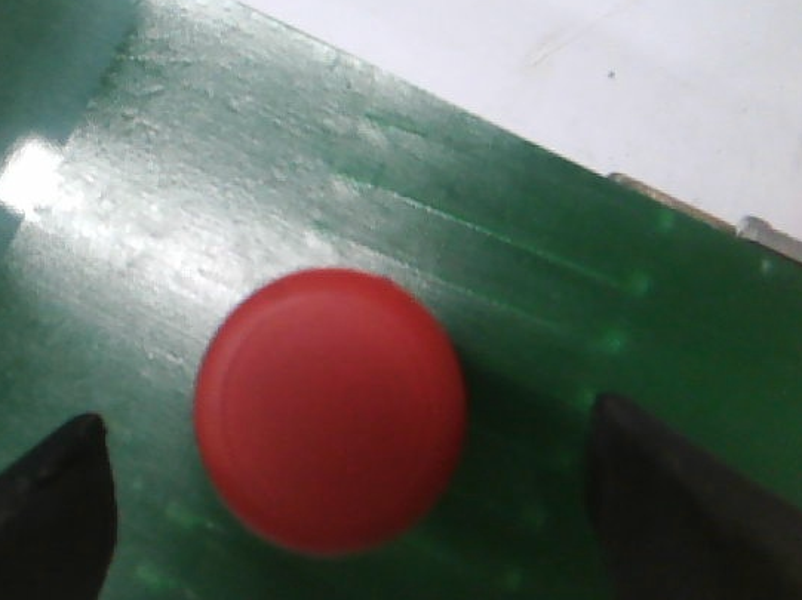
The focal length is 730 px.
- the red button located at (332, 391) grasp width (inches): 1.8
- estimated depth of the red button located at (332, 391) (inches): 4.7
